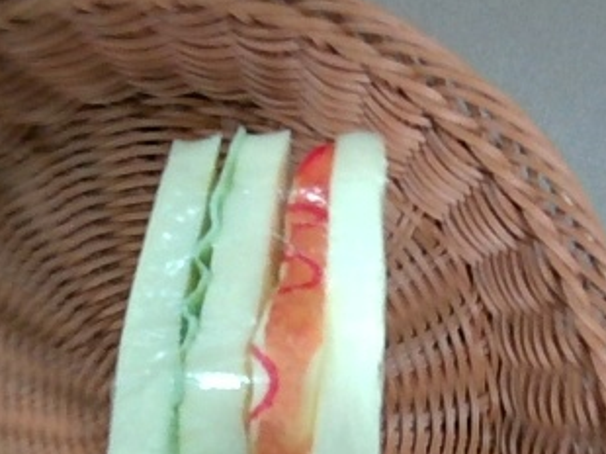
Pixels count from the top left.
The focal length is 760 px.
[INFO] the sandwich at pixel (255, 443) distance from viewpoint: 120 millimetres
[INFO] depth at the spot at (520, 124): 196 millimetres
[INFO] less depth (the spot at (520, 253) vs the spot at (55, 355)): the spot at (520, 253)
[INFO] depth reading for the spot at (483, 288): 243 millimetres
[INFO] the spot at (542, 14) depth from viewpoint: 247 millimetres
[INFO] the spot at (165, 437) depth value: 122 millimetres
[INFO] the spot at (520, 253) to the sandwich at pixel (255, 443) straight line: 122 millimetres
